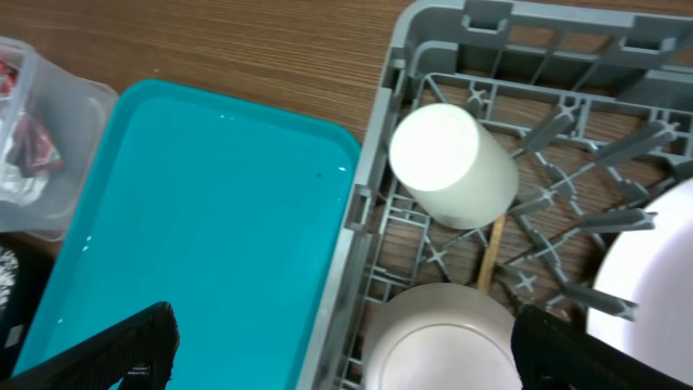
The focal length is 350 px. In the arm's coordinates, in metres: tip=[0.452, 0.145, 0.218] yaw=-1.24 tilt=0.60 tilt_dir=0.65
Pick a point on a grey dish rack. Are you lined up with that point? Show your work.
Grey dish rack: at (600, 61)
Going straight down, the gripper lands at: (397, 268)
Error right in the image ≈ 0.141 m
Error up in the image ≈ 0.142 m
Image right, in the arm's axes = (cos(yaw), sin(yaw)) = (cos(-1.24), sin(-1.24)) = (0.325, -0.946)
Image up, in the arm's axes = (-sin(yaw), cos(yaw)) = (0.946, 0.325)
Move = error right · image right + error up · image up = 0.141 · (0.325, -0.946) + 0.142 · (0.946, 0.325) = (0.180, -0.087) m
New position = tip + move = (0.452, 0.145) + (0.180, -0.087) = (0.632, 0.058) m
Length of the move = √(0.180² + (-0.087)²) = 0.200 m
Lined up (within 0.02 m)? 0.200 ≥ 0.02, so no
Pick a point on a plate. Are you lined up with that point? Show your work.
Plate: at (645, 272)
Going straight down, the gripper lands at: (397, 268)
Error right in the image ≈ 0.174 m
Error up in the image ≈ 0.003 m
Image right, in the arm's axes = (cos(yaw), sin(yaw)) = (cos(-1.24), sin(-1.24)) = (0.325, -0.946)
Image up, in the arm's axes = (-sin(yaw), cos(yaw)) = (0.946, 0.325)
Move = error right · image right + error up · image up = 0.174 · (0.325, -0.946) + 0.003 · (0.946, 0.325) = (0.059, -0.164) m
New position = tip + move = (0.452, 0.145) + (0.059, -0.164) = (0.511, -0.019) m
Length of the move = √(0.059² + (-0.164)²) = 0.174 m
Lined up (within 0.02 m)? 0.174 ≥ 0.02, so no
